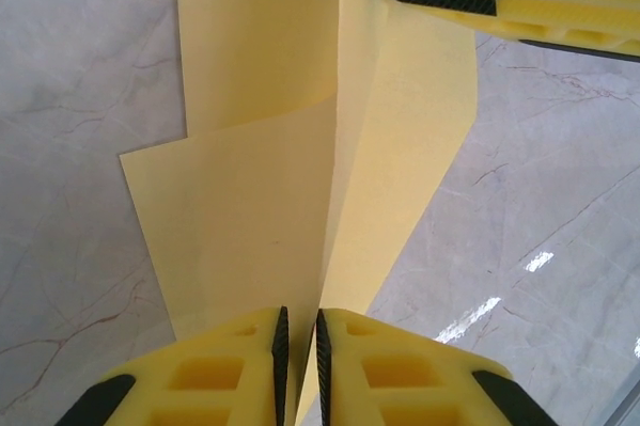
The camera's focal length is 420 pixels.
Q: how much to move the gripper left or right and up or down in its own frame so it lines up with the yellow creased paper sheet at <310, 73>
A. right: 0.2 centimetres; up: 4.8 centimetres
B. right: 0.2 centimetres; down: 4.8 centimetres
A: A. right: 0.2 centimetres; up: 4.8 centimetres
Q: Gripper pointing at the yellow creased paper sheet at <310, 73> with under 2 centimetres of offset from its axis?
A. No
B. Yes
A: A. No
